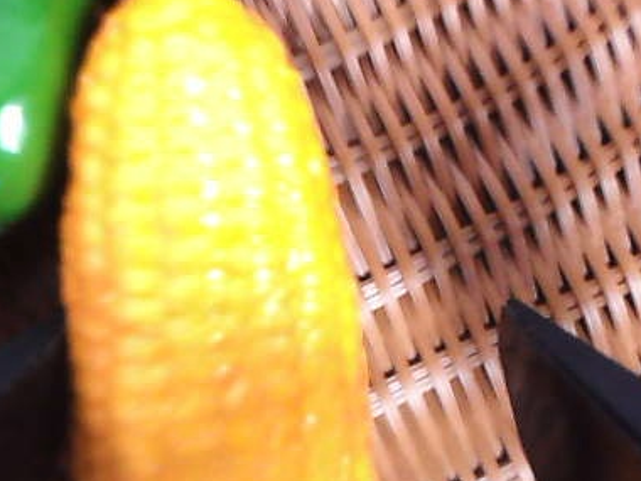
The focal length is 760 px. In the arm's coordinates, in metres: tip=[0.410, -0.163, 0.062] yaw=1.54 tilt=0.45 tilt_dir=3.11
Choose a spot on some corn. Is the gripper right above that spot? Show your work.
Corn: at (213, 277)
Where the gripper would land: (298, 325)
Gap right in the picture ≈ -0.012 m
Gap up in the picture ≈ 0.010 m
Picture right, in the arm's axes = (cos(yaw), sin(yaw)) = (cos(1.54), sin(1.54)) = (0.031, 1.000)
Picture up, in the arm's axes = (-sin(yaw), cos(yaw)) = (-1.000, 0.031)
Move = gap right × picture right + gap up × picture up = -0.012 × (0.031, 1.000) + 0.010 × (-1.000, 0.031) = (-0.010, -0.012) m
New position = tip + move = (0.410, -0.163) + (-0.010, -0.012) = (0.400, -0.175) m
Length of the move = √((-0.010)² + (-0.012)²) = 0.016 m
Lined up (within 0.02 m)? 0.016 < 0.02, so yes
